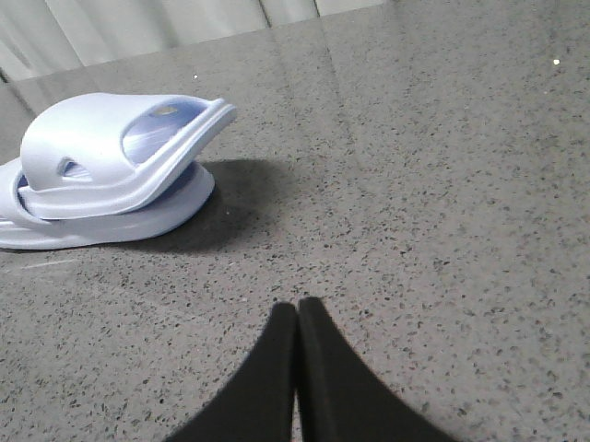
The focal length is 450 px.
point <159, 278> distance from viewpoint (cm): 29
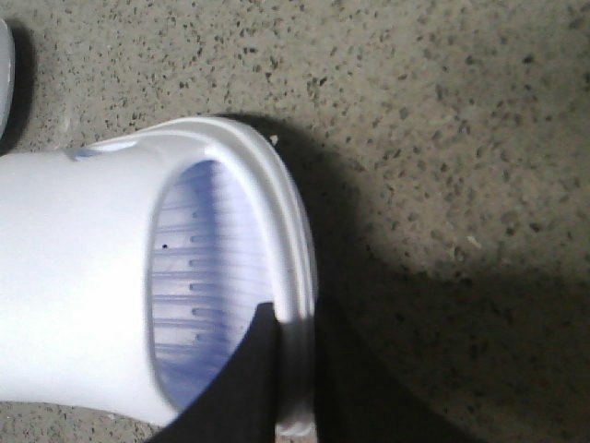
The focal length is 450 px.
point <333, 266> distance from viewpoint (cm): 14
